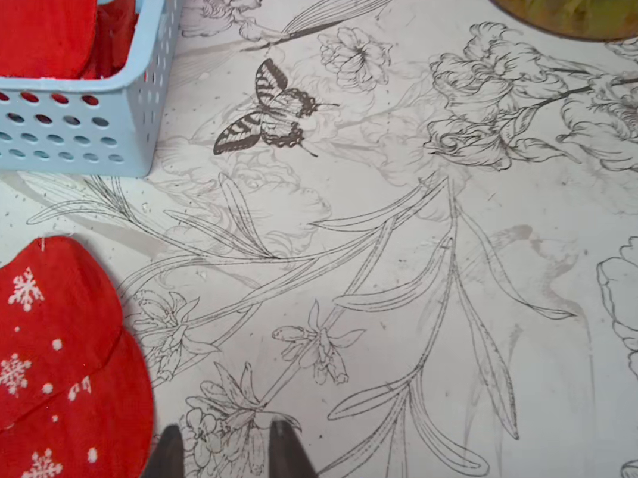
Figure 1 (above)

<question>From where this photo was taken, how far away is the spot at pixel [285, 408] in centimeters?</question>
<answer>Around 19.5 cm.</answer>
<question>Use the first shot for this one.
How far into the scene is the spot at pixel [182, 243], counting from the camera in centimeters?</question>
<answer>Estimated at 22.0 cm.</answer>
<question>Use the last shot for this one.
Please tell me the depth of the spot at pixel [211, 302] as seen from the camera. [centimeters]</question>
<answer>Looks like 21.0 cm.</answer>
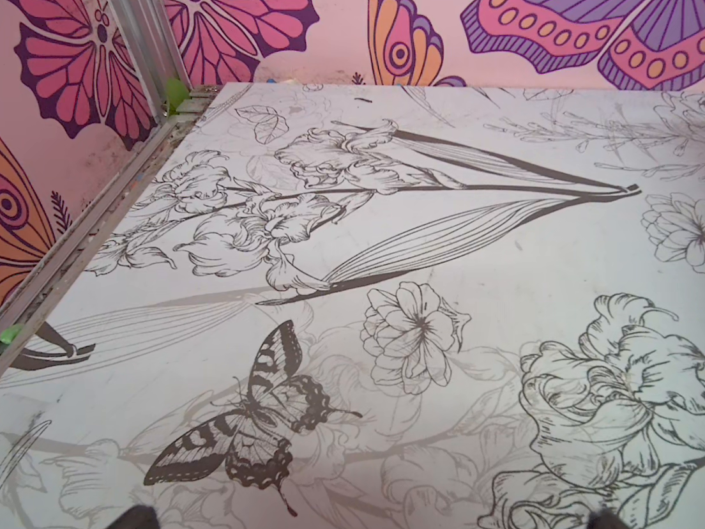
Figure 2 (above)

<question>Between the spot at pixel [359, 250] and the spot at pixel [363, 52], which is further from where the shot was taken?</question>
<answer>Looks like the spot at pixel [363, 52].</answer>
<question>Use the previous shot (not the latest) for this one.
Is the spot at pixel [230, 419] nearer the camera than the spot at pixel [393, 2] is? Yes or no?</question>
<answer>yes</answer>
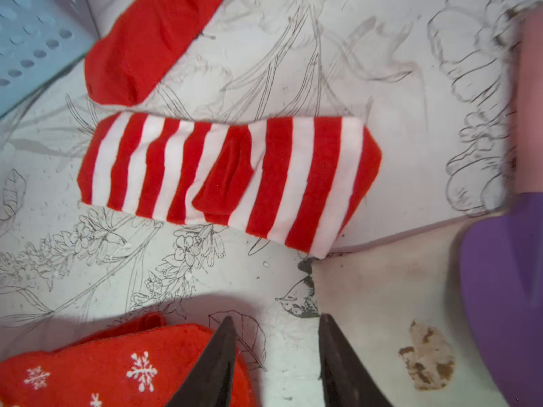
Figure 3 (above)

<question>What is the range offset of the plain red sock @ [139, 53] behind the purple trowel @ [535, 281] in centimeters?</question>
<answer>9.3 cm.</answer>
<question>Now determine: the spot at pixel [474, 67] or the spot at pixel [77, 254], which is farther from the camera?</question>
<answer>That's the spot at pixel [77, 254].</answer>
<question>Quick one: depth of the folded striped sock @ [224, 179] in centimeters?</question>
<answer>It's roughly 15.4 cm from the lens.</answer>
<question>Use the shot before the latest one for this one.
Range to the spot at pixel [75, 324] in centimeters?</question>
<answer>23.7 cm or so.</answer>
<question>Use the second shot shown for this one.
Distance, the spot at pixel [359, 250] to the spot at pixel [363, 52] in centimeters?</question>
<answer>That's roughly 23.6 cm.</answer>
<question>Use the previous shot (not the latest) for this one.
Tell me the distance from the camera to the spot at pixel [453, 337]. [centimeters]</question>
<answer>The spot at pixel [453, 337] sits about 20.9 cm away.</answer>
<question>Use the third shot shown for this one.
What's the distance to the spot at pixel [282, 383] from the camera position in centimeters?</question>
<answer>Close to 14.7 cm.</answer>
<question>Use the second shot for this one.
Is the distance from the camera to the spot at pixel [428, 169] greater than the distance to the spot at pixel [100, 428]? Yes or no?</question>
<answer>yes</answer>
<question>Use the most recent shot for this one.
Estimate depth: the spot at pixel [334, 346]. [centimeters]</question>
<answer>Its depth is about 7.6 cm.</answer>
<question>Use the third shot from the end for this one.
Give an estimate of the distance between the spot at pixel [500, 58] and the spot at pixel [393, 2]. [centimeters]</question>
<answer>Just about 9.2 cm.</answer>
